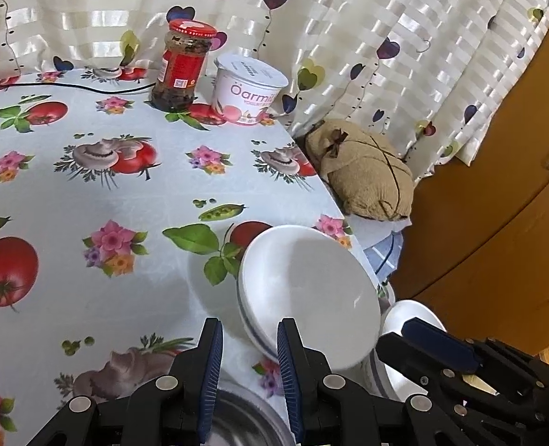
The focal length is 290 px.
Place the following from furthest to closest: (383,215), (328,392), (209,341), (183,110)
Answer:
(383,215) → (183,110) → (209,341) → (328,392)

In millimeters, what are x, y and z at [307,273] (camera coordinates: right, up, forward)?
(24, -36, 202)

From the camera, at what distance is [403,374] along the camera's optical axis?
128 millimetres

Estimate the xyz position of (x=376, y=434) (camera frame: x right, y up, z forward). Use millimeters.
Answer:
(26, -49, 52)

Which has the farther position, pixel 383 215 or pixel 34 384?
pixel 383 215

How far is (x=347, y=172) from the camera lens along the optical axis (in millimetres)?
598

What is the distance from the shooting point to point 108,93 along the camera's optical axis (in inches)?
14.21

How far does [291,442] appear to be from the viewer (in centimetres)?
14.1

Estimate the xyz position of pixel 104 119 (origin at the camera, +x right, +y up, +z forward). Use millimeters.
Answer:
(-220, 146, 319)

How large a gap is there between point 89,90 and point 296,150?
343 millimetres

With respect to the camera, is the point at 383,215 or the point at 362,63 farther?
the point at 383,215

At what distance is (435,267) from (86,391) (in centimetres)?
100.9

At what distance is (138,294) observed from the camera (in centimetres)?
20.2

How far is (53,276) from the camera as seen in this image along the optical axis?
0.575ft

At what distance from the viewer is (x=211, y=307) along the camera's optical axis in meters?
0.223

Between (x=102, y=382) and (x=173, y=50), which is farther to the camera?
(x=173, y=50)

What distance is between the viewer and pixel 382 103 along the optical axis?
73.7 cm

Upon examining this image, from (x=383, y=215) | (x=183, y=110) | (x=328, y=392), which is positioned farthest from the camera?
(x=383, y=215)

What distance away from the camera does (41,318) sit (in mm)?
152

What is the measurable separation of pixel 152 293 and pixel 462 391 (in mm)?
218

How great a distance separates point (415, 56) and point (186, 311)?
2.616ft

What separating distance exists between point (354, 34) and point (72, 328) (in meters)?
0.644

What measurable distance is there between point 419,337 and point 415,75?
30.41 inches
